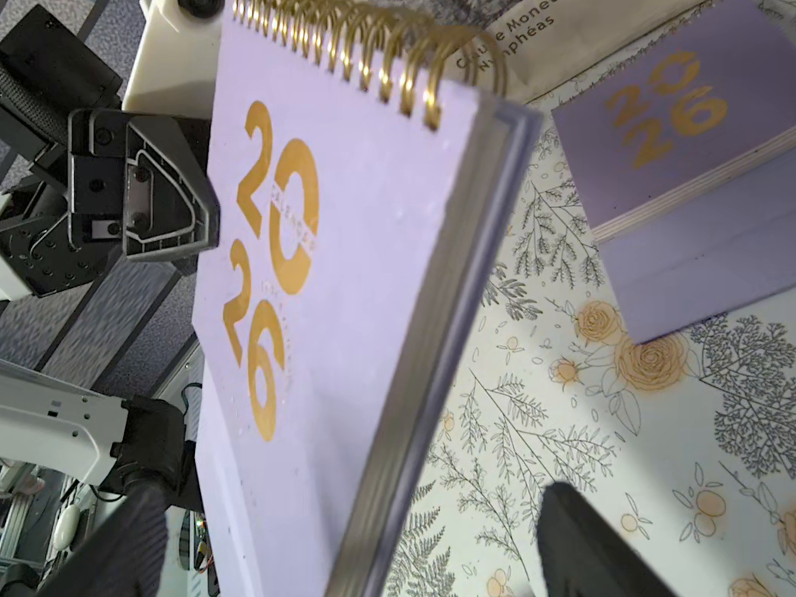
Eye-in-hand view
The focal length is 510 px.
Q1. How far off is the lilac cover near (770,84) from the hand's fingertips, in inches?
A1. About 14.2 inches straight-line.

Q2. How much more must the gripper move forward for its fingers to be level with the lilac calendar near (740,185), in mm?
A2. About 229 millimeters.

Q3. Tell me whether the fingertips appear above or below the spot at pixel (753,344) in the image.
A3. The fingertips appear below the spot at pixel (753,344) in the image.

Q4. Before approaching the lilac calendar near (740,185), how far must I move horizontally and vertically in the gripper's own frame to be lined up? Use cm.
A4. The gripper should go 24.1 centimeters to the right and 3.3 centimeters down.

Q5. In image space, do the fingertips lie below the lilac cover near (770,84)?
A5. Yes.

